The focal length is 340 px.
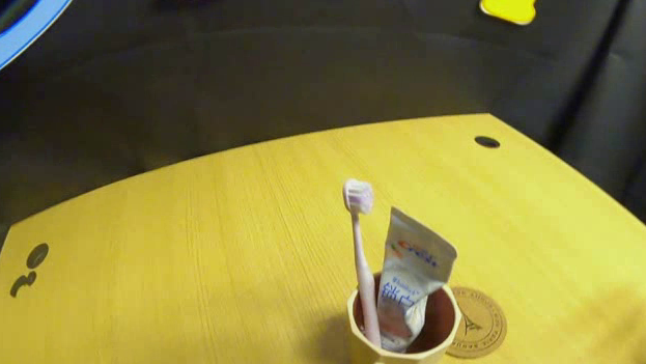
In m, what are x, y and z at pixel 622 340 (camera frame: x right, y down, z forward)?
(0.330, 0.189, 0.215)

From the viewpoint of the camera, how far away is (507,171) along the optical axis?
0.524m

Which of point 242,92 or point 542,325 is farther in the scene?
point 242,92

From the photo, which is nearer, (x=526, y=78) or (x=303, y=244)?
(x=303, y=244)

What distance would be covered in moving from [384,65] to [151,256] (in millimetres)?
474

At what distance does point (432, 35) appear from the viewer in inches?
19.78

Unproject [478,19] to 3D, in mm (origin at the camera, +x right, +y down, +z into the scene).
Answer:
(245, -353, 490)

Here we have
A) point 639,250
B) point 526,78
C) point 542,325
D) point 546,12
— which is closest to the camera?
point 542,325

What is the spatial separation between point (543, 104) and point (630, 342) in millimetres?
693

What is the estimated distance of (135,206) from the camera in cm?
45.1

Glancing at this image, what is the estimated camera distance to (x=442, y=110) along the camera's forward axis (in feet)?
2.121

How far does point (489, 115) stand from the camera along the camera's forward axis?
0.691m

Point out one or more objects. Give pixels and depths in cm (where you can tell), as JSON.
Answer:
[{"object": "white toothbrush", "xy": [361, 256]}, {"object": "round cork coaster", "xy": [478, 323], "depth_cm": 26.6}]

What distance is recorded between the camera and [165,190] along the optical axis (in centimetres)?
48.3

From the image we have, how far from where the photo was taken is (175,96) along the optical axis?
1.482ft

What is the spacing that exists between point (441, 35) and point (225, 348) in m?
0.594

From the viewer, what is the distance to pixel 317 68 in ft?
1.658

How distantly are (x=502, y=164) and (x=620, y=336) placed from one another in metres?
0.403
